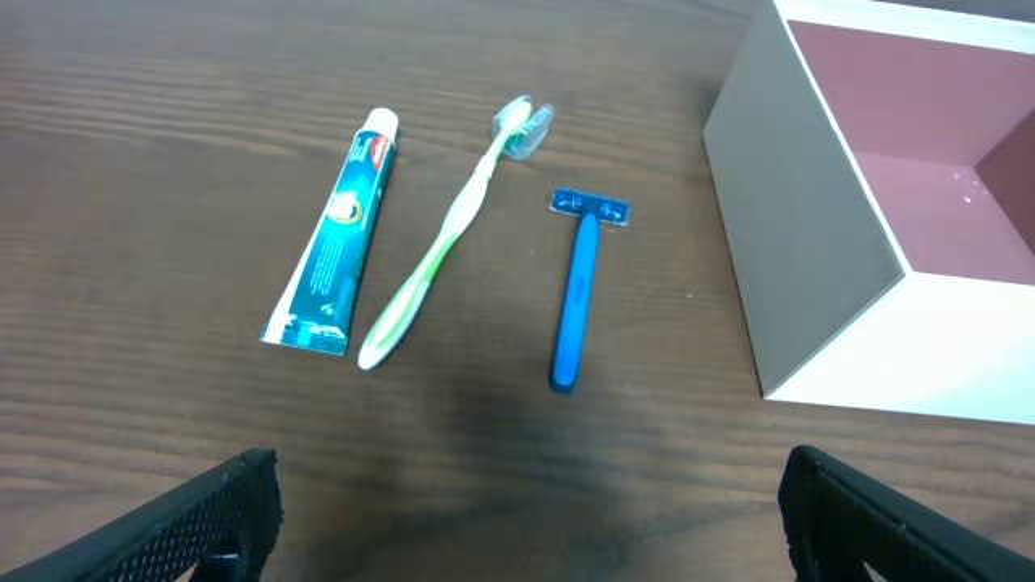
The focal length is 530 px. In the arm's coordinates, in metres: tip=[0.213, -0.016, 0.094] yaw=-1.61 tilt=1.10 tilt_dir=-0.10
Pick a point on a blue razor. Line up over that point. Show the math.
Blue razor: at (599, 209)
Where the gripper would land: (480, 574)
Error right in the picture ≈ 0.053 m
Error up in the picture ≈ 0.173 m
Picture right, in the arm's axes = (cos(yaw), sin(yaw)) = (cos(-1.61), sin(-1.61)) = (-0.039, -0.999)
Picture up, in the arm's axes = (-sin(yaw), cos(yaw)) = (0.999, -0.039)
Move = error right * picture right + error up * picture up = 0.053 * (-0.039, -0.999) + 0.173 * (0.999, -0.039) = (0.171, -0.060) m
New position = tip + move = (0.213, -0.016) + (0.171, -0.060) = (0.384, -0.076) m
Distance to move = sqrt(0.171^2 + (-0.060)^2) = 0.181 m
Lined up already (within 0.02 m)? 0.181 >= 0.02, so no
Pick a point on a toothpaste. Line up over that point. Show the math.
Toothpaste: at (311, 320)
Where the gripper would land: (480, 574)
Error right in the picture ≈ -0.077 m
Error up in the picture ≈ 0.091 m
Picture right, in the arm's axes = (cos(yaw), sin(yaw)) = (cos(-1.61), sin(-1.61)) = (-0.039, -0.999)
Picture up, in the arm's axes = (-sin(yaw), cos(yaw)) = (0.999, -0.039)
Move = error right * picture right + error up * picture up = -0.077 * (-0.039, -0.999) + 0.091 * (0.999, -0.039) = (0.094, 0.073) m
New position = tip + move = (0.213, -0.016) + (0.094, 0.073) = (0.307, 0.057) m
Distance to move = sqrt(0.094^2 + 0.073^2) = 0.119 m
Lined up already (within 0.02 m)? 0.119 >= 0.02, so no
